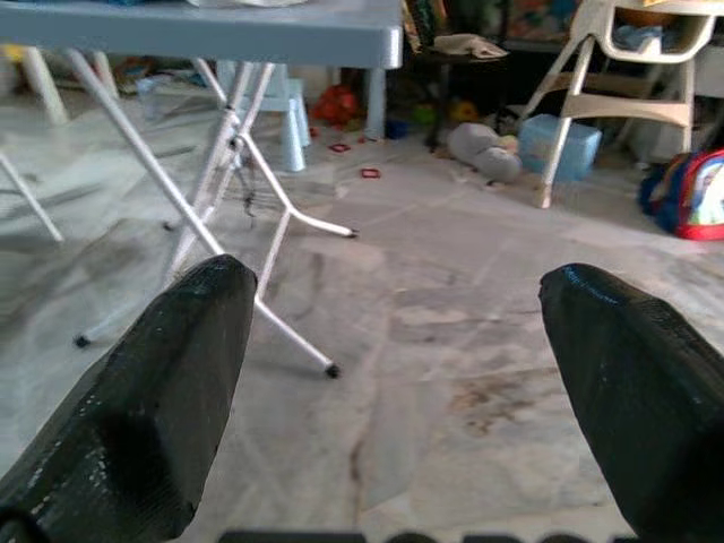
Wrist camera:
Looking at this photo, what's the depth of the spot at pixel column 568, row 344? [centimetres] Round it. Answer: 9 cm.
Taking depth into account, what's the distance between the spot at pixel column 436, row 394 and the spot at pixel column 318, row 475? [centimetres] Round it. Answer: I get 32 cm.
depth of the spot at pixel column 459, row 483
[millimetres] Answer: Somewhere near 885 mm.
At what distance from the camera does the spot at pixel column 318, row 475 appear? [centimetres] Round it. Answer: It's roughly 88 cm from the lens.
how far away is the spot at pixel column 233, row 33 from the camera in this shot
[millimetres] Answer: Roughly 524 mm.
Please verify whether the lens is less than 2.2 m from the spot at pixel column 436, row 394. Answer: yep
